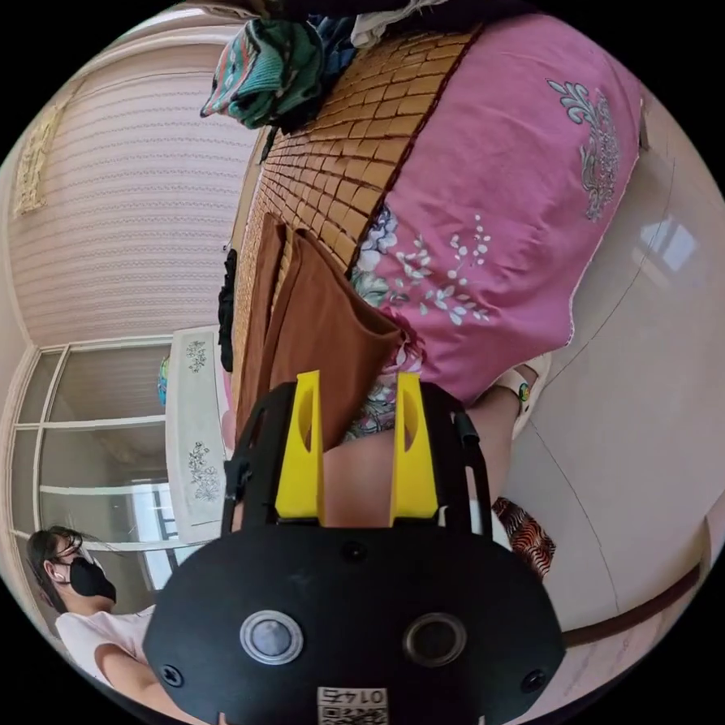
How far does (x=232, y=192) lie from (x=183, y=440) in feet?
5.764

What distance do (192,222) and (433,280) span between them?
195.8 cm

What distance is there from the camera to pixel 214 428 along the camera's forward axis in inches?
51.64

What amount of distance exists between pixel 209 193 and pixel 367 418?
191.0 cm

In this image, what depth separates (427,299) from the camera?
13.9cm

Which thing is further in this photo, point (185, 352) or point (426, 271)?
point (185, 352)

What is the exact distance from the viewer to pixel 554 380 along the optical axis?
40.1 centimetres

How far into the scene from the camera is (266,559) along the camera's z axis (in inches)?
1.51

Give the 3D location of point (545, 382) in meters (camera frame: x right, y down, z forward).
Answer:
(0.420, 0.041, 0.421)

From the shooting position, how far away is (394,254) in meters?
0.143

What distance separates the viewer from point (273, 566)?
0.122ft

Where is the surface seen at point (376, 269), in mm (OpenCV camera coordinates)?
(10, -67, 157)

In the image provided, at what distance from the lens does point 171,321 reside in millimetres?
1638

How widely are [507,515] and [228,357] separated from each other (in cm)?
146.1

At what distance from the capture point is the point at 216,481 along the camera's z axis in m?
1.094

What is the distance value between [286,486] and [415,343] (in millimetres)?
123

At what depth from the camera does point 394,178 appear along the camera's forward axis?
133 millimetres

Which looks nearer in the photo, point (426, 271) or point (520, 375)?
point (426, 271)

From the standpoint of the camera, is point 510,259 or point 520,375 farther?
point 520,375

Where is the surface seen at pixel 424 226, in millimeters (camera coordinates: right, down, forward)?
(38, -84, 123)

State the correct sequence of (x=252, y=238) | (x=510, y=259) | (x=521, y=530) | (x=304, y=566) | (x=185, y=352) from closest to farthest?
1. (x=304, y=566)
2. (x=510, y=259)
3. (x=521, y=530)
4. (x=252, y=238)
5. (x=185, y=352)

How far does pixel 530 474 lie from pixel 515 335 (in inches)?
20.47

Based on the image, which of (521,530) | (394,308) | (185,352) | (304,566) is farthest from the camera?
(185,352)
